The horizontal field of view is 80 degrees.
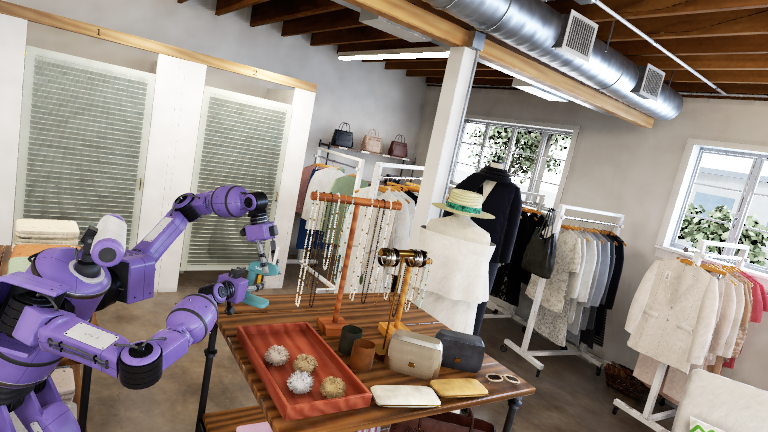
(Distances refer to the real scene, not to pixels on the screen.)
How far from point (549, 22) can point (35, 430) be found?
116.05 inches

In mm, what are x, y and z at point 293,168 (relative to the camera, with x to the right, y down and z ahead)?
(-973, -511, 4954)

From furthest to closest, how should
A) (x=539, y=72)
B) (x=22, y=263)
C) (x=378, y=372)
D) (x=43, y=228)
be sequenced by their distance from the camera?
(x=539, y=72), (x=43, y=228), (x=22, y=263), (x=378, y=372)

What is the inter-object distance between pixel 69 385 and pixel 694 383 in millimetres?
3423

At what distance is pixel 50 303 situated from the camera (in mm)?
1247

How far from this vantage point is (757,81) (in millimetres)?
3532

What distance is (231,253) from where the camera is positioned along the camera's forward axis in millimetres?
4792

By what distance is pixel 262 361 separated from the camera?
143.7 centimetres

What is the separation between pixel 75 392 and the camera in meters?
2.455

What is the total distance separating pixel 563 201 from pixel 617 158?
74.3 cm

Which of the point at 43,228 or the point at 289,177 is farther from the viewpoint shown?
the point at 289,177

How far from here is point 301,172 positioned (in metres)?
5.020

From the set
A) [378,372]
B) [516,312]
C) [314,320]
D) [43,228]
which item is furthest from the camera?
[516,312]

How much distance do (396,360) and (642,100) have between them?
3188 millimetres

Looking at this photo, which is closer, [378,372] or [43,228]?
[378,372]

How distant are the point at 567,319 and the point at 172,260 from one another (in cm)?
381.5

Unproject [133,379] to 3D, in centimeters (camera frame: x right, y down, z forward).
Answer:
(-61.2, 39.9, 112.5)

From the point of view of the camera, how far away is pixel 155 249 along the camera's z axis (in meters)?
1.687

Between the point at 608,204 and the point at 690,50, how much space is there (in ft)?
6.528

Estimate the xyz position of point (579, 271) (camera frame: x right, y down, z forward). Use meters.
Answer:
(1.766, 0.501, 4.162)

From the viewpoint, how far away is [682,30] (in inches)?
112.07

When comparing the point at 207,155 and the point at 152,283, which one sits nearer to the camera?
the point at 152,283

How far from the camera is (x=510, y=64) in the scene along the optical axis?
9.554 ft
